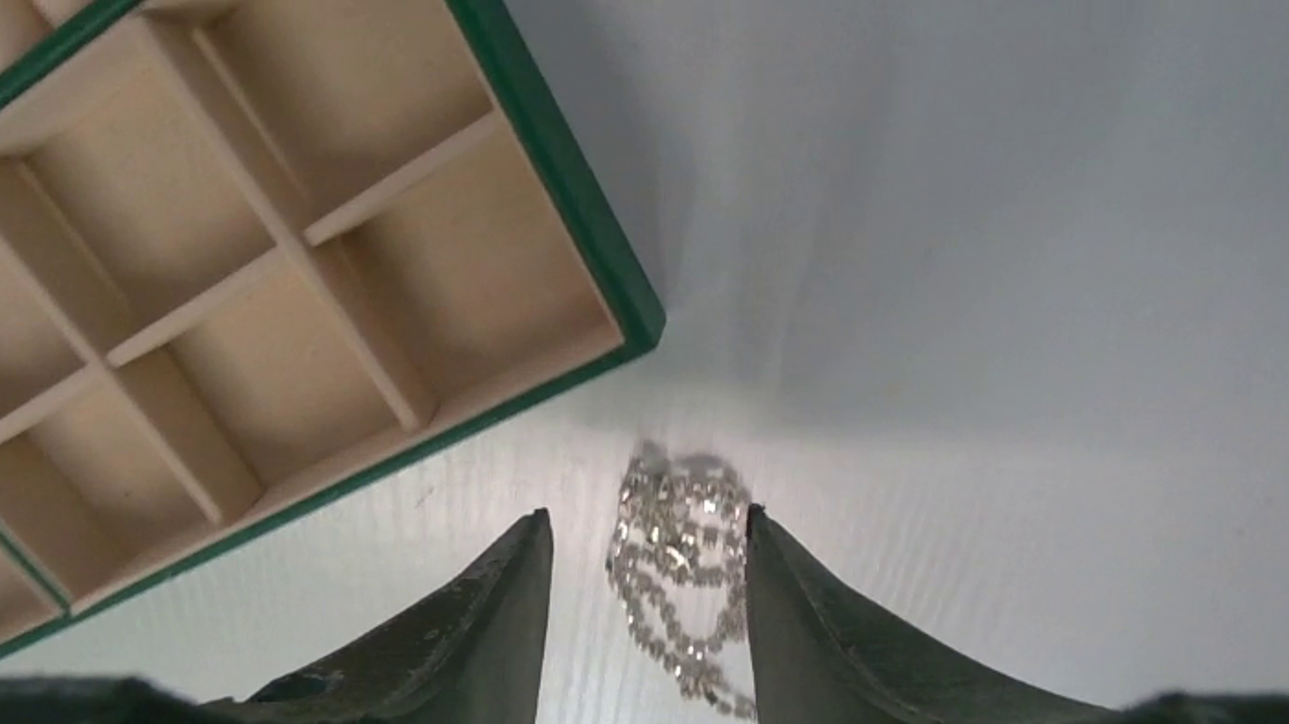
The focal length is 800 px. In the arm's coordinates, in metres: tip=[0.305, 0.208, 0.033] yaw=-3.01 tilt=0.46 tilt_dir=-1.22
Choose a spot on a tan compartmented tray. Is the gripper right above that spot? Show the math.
Tan compartmented tray: at (228, 272)
Spot straight below the gripper: (660, 469)
Offset right in the picture ~ -0.085 m
Offset up in the picture ~ 0.042 m
Picture right, in the arm's axes = (cos(yaw), sin(yaw)) = (cos(-3.01), sin(-3.01)) = (-0.991, -0.131)
Picture up, in the arm's axes = (-sin(yaw), cos(yaw)) = (0.131, -0.991)
Move = offset right * picture right + offset up * picture up = -0.085 * (-0.991, -0.131) + 0.042 * (0.131, -0.991) = (0.090, -0.030) m
Goal = tip + move = (0.305, 0.208) + (0.090, -0.030) = (0.395, 0.178) m
Length of the move = sqrt(0.090**2 + (-0.030)**2) = 0.095 m
Lined up (within 0.02 m)? 0.095 >= 0.02, so no
